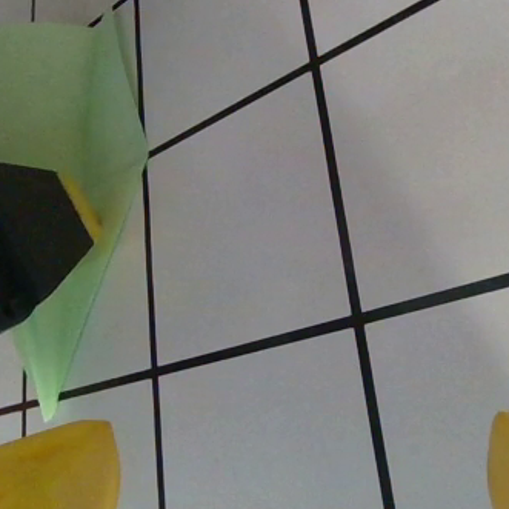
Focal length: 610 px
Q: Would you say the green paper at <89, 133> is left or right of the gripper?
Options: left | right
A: left
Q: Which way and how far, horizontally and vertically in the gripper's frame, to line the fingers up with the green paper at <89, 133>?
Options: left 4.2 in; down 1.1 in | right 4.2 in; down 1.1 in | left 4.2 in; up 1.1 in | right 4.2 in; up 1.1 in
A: left 4.2 in; down 1.1 in
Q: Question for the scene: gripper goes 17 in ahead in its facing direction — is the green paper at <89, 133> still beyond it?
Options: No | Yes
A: No
